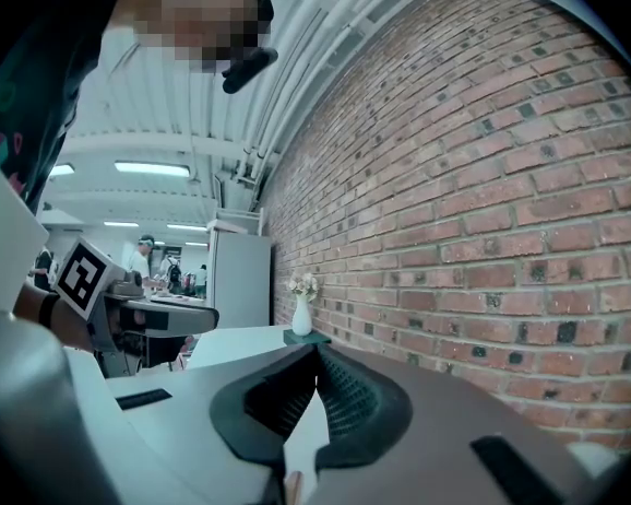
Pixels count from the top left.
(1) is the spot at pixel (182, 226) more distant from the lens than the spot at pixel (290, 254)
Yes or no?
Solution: Yes
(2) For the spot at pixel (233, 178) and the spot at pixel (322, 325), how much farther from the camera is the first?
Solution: About 1.77 m
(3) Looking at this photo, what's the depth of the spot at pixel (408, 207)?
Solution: About 0.46 m
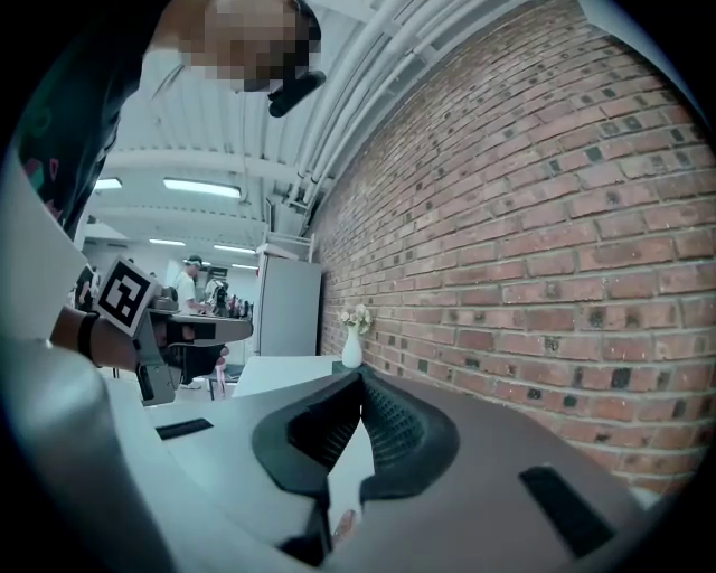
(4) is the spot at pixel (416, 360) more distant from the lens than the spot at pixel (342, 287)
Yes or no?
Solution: No
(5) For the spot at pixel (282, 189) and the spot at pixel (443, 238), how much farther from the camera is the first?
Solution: About 1.98 m
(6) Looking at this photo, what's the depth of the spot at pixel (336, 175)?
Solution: About 2.01 m
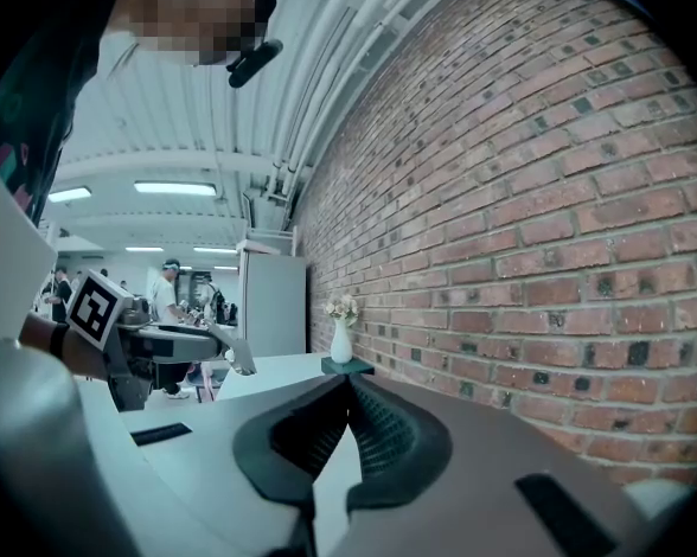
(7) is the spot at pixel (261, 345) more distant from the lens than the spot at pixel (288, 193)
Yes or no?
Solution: No
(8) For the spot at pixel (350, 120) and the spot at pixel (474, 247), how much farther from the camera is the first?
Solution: About 0.74 m
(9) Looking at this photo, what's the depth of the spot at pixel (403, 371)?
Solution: About 0.57 m
